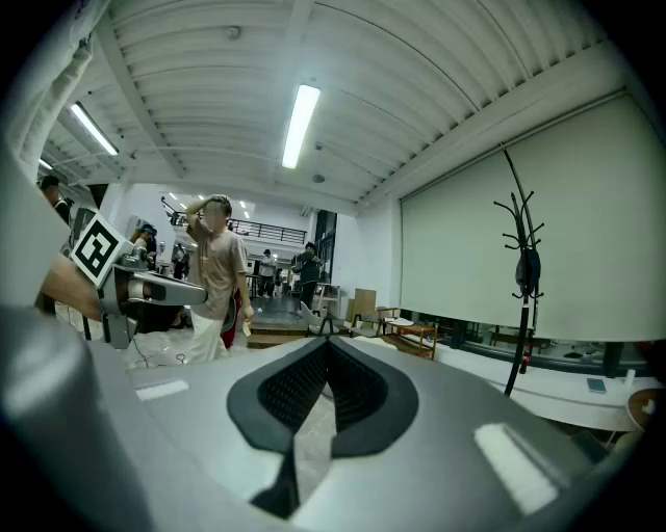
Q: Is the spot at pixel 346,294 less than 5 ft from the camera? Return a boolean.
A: false
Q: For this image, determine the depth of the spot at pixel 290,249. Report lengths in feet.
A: 17.2
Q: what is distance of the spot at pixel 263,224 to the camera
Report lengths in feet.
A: 16.6
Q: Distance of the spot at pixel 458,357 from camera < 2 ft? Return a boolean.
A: false
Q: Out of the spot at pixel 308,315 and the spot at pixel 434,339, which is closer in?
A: spot at pixel 434,339
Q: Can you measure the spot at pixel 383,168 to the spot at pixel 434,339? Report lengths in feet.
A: 8.0
